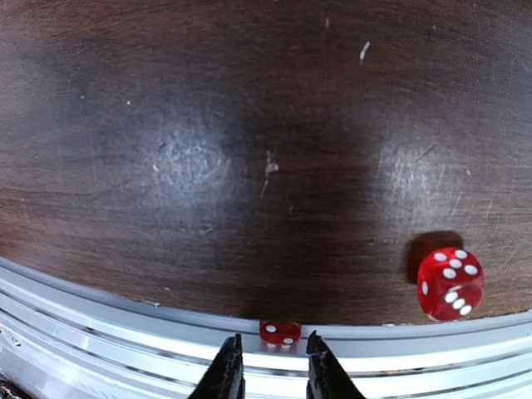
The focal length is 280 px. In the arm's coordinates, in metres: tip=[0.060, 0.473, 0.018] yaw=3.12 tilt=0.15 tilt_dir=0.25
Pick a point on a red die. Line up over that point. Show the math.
Red die: at (450, 274)
Where the gripper would land: (276, 335)
Error right in the picture ≈ 0.047 m
Error up in the picture ≈ 0.044 m
Picture right, in the arm's axes = (cos(yaw), sin(yaw)) = (cos(3.12), sin(3.12)) = (-1.000, 0.022)
Picture up, in the arm's axes = (-sin(yaw), cos(yaw)) = (-0.022, -1.000)
Move = error right × picture right + error up × picture up = 0.047 × (-1.000, 0.022) + 0.044 × (-0.022, -1.000) = (-0.048, -0.043) m
Target = tip + move = (0.060, 0.473) + (-0.048, -0.043) = (0.012, 0.430) m
Length of the move = √((-0.048)² + (-0.043)²) = 0.064 m
Lined up to begin with (within 0.02 m)? 0.064 ≥ 0.02, so no
